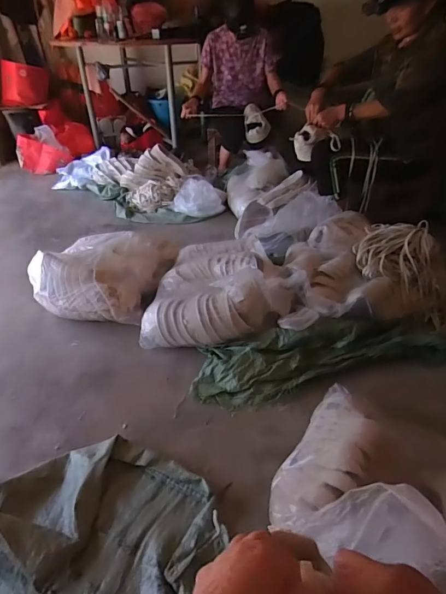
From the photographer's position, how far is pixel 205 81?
7.897ft

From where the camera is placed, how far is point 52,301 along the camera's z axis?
128.5 cm

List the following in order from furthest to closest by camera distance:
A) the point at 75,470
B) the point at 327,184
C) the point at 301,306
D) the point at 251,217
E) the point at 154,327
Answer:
the point at 251,217
the point at 327,184
the point at 301,306
the point at 154,327
the point at 75,470

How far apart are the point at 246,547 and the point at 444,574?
0.247 metres

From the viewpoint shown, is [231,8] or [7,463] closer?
[7,463]

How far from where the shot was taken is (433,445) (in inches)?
30.99

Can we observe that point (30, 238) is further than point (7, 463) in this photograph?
Yes

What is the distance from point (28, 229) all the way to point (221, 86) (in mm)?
1436

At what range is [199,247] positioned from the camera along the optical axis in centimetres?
148.8

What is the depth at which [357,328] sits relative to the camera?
122.5cm

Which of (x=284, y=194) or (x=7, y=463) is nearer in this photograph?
(x=7, y=463)

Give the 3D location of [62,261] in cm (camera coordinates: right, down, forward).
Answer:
(-54.5, -11.9, 131.4)

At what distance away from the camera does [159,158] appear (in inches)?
90.78

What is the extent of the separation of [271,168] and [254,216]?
1.364 feet

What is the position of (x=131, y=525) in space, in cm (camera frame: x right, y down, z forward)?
(-19.2, 47.9, 81.2)

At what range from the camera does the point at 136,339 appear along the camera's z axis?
4.206ft

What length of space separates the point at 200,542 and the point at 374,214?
62.81 inches

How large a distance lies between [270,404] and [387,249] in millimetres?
659

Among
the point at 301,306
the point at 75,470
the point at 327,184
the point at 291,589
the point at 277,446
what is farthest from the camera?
the point at 327,184

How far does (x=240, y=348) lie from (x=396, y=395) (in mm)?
561

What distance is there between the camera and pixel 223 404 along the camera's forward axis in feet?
3.508

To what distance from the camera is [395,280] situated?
1.287 metres

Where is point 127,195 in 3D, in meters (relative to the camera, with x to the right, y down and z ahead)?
(-0.565, -0.604, 2.297)
